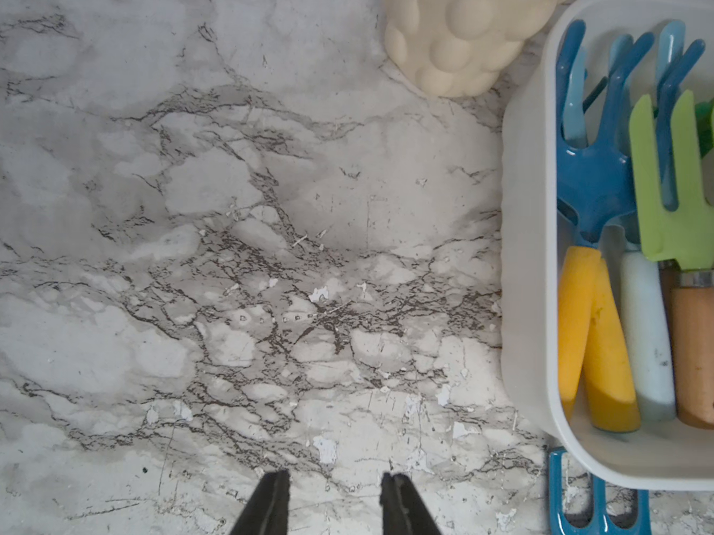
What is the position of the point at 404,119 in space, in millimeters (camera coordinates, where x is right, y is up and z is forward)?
(32, 94, 253)

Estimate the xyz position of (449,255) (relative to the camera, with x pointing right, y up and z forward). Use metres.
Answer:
(0.061, 0.007, 0.246)

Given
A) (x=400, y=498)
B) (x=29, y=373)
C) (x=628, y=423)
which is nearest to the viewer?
(x=400, y=498)

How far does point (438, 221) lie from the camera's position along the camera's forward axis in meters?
0.248

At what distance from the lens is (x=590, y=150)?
0.739 ft

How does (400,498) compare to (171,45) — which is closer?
(400,498)

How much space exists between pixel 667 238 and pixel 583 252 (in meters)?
0.043

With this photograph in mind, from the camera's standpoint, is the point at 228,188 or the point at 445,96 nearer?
the point at 228,188

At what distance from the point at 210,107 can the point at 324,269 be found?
12.3cm

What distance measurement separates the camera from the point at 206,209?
0.224 m

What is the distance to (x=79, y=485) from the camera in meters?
0.193

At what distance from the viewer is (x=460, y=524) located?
226 millimetres

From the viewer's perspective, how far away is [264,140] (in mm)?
236

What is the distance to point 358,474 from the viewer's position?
0.719ft

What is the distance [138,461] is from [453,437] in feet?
0.634

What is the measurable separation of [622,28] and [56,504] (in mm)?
418

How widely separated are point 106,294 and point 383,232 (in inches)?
6.91

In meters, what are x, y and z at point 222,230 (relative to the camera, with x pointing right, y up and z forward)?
(-0.085, 0.021, 0.224)

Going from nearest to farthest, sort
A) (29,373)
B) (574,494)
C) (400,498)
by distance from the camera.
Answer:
(400,498), (29,373), (574,494)

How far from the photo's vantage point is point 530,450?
0.239 m

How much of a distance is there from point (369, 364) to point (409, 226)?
0.290 feet

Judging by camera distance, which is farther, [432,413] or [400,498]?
[432,413]

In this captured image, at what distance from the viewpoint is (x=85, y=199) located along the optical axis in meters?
0.213
